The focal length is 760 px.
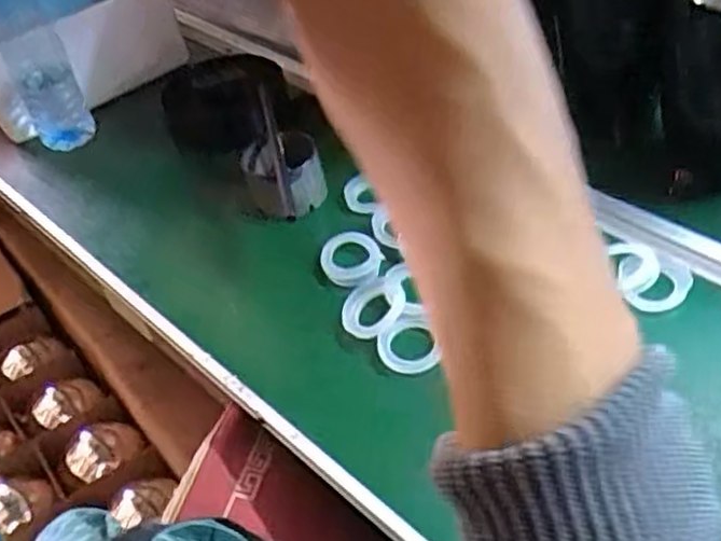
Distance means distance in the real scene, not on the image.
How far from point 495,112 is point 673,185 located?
618 mm

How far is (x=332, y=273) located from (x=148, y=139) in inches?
13.61

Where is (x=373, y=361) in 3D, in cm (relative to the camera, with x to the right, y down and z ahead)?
(1.1, 7.3, 61.0)

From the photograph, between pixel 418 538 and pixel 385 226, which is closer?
pixel 418 538

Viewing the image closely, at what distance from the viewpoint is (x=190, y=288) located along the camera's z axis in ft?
2.429

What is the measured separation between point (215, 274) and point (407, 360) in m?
0.242

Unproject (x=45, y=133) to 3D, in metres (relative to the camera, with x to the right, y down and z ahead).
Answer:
(-0.369, -0.161, 0.909)

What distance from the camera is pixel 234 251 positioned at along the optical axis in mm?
756

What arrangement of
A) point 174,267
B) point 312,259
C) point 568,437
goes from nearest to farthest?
point 568,437 → point 312,259 → point 174,267

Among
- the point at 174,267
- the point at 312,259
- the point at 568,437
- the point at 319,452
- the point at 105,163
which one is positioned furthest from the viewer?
the point at 105,163

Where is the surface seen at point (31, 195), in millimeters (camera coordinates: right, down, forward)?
(-370, -84, 873)

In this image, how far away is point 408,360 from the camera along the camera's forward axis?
596mm

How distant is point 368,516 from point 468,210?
1.362 feet

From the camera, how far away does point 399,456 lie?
1.683ft

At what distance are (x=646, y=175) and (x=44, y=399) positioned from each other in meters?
0.757

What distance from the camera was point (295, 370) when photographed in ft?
2.019

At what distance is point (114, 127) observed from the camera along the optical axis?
0.917 m

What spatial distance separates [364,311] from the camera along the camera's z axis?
0.653 m

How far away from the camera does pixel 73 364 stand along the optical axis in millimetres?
1016

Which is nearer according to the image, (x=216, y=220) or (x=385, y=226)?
(x=385, y=226)

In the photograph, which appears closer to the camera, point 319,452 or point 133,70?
point 319,452

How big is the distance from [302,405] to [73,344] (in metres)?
0.572

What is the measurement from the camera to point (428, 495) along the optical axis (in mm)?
494
